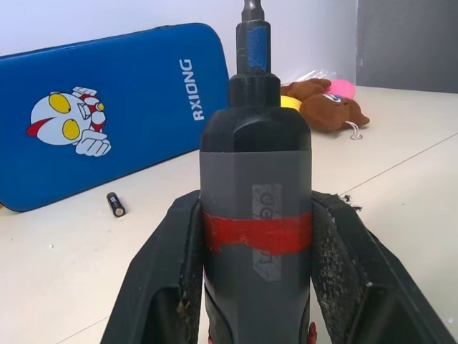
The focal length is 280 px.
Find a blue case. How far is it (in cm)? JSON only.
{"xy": [94, 111], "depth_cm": 36.8}
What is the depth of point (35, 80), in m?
0.326
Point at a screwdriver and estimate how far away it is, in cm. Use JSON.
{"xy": [256, 150], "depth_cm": 7.6}
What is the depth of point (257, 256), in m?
0.077
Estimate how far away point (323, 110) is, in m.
0.433
